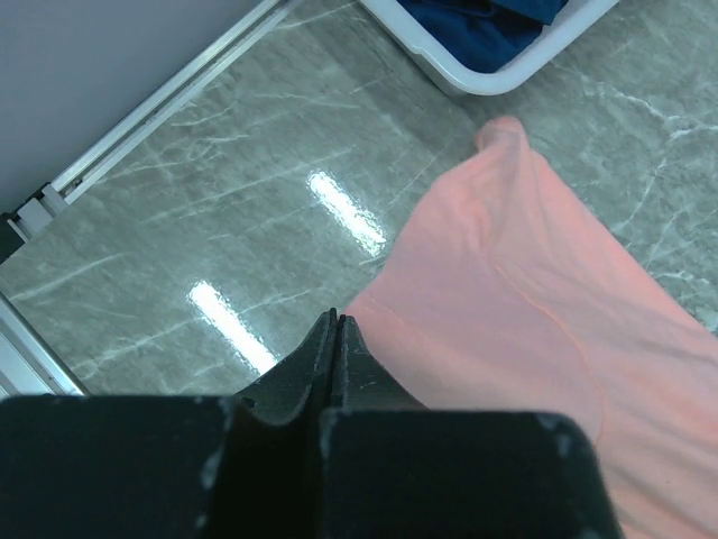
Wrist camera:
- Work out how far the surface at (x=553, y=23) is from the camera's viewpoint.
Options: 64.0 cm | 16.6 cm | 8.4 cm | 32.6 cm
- 32.6 cm
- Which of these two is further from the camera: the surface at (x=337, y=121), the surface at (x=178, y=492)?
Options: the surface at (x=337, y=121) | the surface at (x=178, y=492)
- the surface at (x=337, y=121)
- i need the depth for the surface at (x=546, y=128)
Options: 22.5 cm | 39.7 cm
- 39.7 cm
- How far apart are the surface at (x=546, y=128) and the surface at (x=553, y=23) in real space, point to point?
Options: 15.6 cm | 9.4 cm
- 9.4 cm
